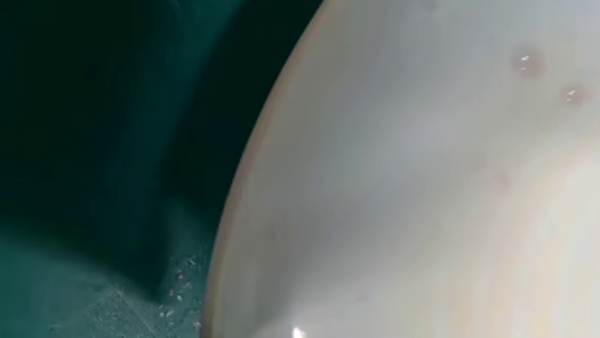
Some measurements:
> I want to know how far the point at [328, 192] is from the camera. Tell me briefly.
In camera coordinates, the point at [328, 192] has a depth of 10.1cm.
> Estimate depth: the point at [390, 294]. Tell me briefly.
Relative to the camera, the point at [390, 294] sits at a depth of 10.9cm.
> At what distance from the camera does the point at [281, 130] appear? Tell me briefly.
The estimated depth of the point at [281, 130] from the camera is 9.7cm.
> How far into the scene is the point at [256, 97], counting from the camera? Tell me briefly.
The distance from the camera to the point at [256, 97] is 9.7cm.
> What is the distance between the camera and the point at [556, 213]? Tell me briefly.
In this image, the depth of the point at [556, 213] is roughly 10.9cm.
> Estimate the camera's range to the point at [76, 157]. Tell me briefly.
The distance between the lens and the point at [76, 157] is 9.5cm.
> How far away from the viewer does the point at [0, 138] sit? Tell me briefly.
The range from the camera to the point at [0, 138] is 9.2cm.
